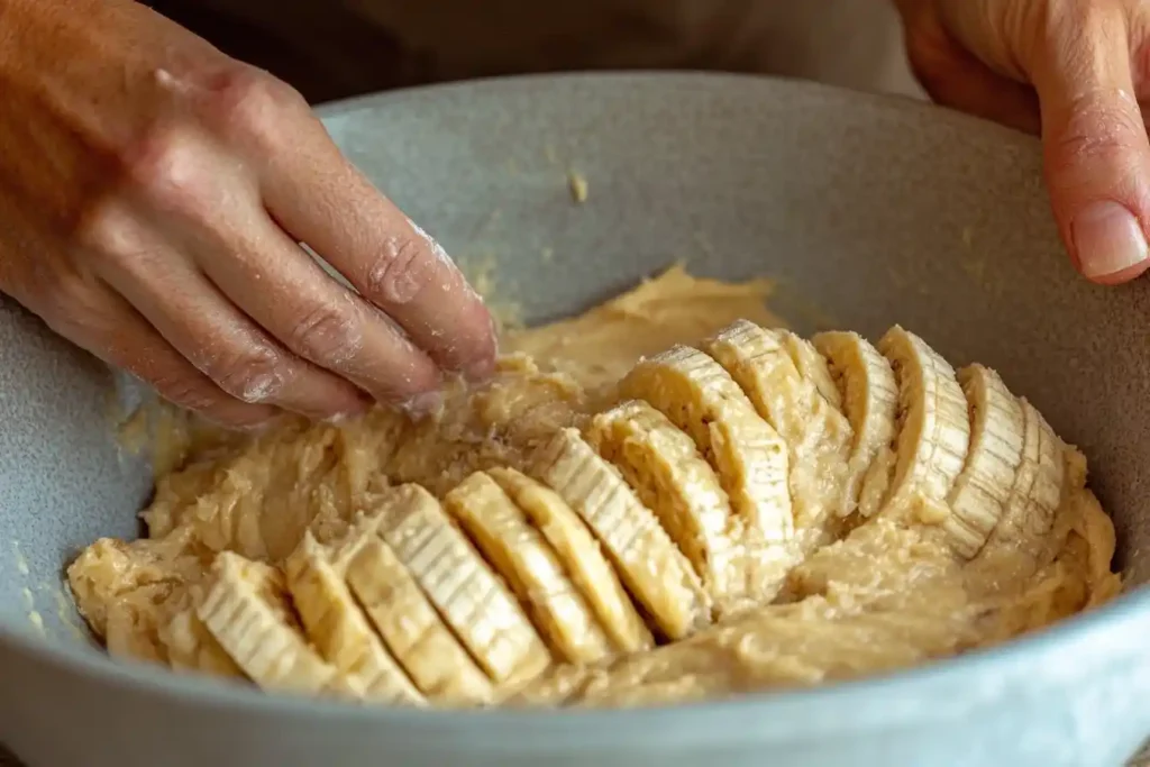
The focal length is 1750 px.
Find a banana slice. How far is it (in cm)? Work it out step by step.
Pixel: (626, 533)
Endpoints: (553, 439), (700, 628)
Apparent span = sqrt((700 - 553)^2 + (628 - 439)^2) = 239 px
Actual span: about 4.6 cm
Distance from the camera = focal length * actual span / apparent span = 1750 * 4.6 / 239 = 33.7 cm
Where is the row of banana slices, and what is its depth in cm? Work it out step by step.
Pixel: (640, 521)
Endpoints: (192, 659), (1027, 403)
Apparent span = sqrt((1027 - 192)^2 + (659 - 403)^2) = 873 px
Actual span: about 17.1 cm
Distance from the camera = focal length * actual span / apparent span = 1750 * 17.1 / 873 = 34.3 cm
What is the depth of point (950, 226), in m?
0.42
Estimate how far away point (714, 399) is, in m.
0.36
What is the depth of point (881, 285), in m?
0.43
